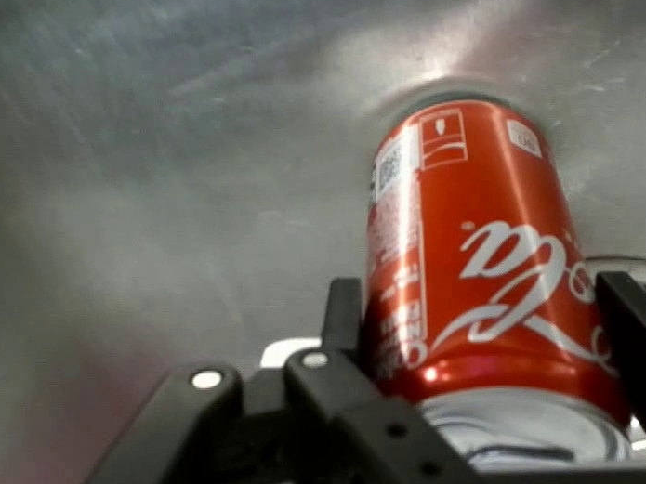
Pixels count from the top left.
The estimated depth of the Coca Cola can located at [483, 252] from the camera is 5.0 in.
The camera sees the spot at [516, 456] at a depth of 4.6 in.
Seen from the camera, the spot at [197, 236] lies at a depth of 9.1 in.
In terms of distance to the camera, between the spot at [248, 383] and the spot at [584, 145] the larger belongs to the spot at [584, 145].
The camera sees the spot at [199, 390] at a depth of 4.5 in.
